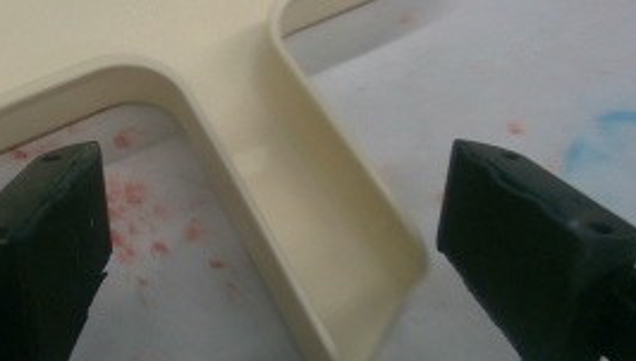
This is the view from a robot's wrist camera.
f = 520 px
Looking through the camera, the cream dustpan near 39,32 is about 13.0 cm away.
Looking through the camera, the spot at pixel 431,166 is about 13.3 cm away.
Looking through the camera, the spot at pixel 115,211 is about 11.5 cm away.
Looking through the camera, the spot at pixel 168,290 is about 11.0 cm away.
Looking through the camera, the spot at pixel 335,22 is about 14.6 cm away.
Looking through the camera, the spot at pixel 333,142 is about 13.1 cm away.
